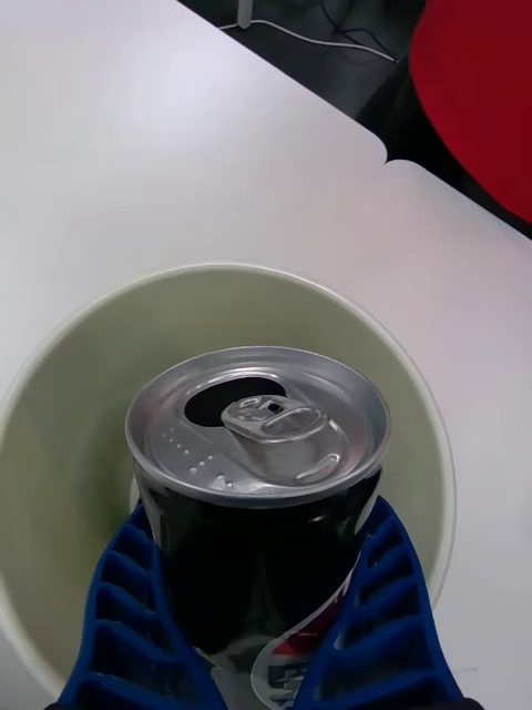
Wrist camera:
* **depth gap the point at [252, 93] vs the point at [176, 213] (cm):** 8.9
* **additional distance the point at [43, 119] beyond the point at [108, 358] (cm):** 29.0
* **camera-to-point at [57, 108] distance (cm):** 54.3
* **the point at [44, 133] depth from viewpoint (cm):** 52.6
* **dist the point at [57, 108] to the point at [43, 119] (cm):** 2.5
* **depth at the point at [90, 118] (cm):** 54.5
